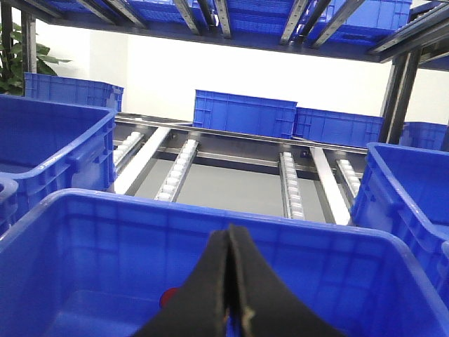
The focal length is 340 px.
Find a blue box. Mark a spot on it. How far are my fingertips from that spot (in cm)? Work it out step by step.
Where the fingertips would meet: pixel (231, 255), depth ≈ 11.7 cm
Blue box: pixel (240, 114), depth ≈ 147.1 cm
Ahead = object depth − fingertip depth = 147.1 − 11.7 = 135.4 cm
Right of the fingertips ≈ 7.7 cm
Down from the fingertips ≈ -23.0 cm
Straight-line distance = √(ahead² + right² + down²) = √(135.4² + 7.7² + (-23.0)²) = 137.6 cm
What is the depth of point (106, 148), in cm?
70.2
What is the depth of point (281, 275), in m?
0.451
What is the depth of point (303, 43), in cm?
196.5
